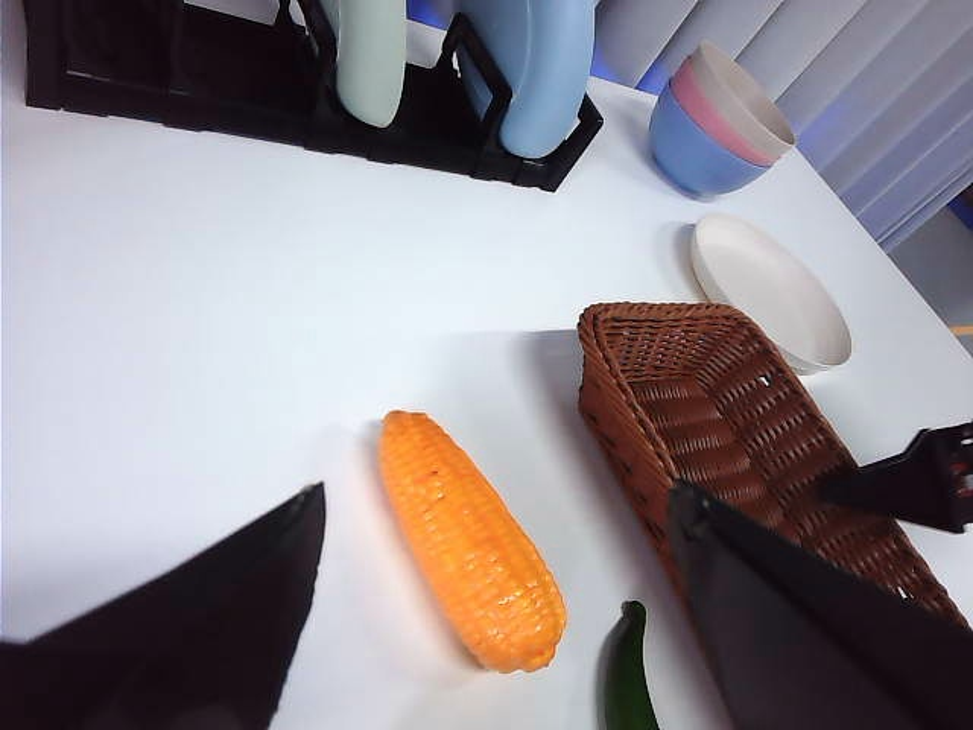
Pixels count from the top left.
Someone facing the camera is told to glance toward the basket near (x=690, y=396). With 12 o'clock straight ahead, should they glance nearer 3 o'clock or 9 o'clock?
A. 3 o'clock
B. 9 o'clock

B.

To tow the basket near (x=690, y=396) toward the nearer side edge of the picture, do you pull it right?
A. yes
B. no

A.

